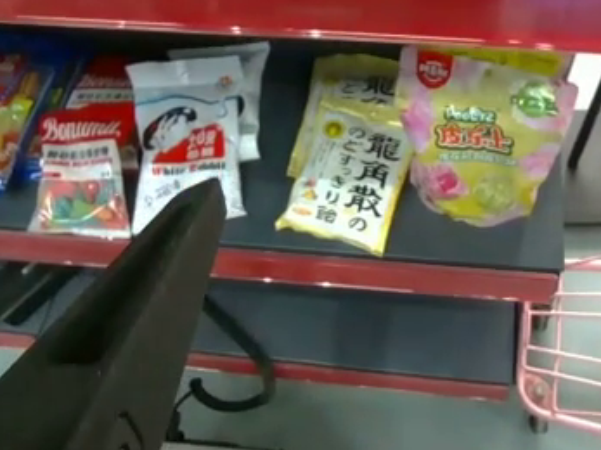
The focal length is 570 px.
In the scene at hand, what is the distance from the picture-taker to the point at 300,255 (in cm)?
67.4

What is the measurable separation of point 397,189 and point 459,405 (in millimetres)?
566

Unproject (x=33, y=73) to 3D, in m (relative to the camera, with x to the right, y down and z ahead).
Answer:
(-0.349, -0.203, 0.816)

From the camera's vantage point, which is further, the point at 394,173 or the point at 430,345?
the point at 430,345

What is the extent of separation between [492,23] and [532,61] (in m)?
0.248

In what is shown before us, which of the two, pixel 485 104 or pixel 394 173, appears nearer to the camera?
pixel 485 104

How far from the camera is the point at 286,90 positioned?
0.771 metres

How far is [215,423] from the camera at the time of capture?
111.3 cm

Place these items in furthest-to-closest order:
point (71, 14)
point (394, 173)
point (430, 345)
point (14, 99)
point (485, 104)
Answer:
point (430, 345)
point (14, 99)
point (394, 173)
point (485, 104)
point (71, 14)

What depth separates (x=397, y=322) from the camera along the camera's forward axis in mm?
1013

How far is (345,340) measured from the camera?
1.024m

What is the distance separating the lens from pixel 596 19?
0.261 metres

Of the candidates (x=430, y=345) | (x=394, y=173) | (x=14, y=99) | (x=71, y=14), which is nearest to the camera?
(x=71, y=14)

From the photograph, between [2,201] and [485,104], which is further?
[2,201]

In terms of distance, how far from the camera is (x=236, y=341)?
1.056 m

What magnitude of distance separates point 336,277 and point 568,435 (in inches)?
24.54

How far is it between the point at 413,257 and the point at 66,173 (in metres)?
0.435

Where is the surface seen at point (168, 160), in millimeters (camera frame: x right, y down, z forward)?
(-154, -78, 714)

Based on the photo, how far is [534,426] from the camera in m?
0.991

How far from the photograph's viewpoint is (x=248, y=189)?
71.8 centimetres

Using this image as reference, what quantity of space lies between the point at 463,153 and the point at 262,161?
27.0cm

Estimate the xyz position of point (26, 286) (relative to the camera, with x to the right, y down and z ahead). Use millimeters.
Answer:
(-500, 114, 1148)

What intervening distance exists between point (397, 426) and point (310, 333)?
0.242 metres
